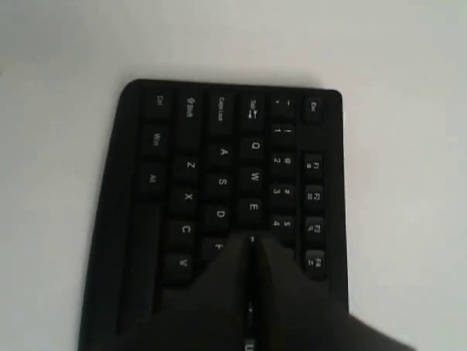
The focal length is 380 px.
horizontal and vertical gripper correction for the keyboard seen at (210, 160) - 2.2 centimeters to the left, 0.1 centimeters up
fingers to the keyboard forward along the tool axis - 11.0 centimeters
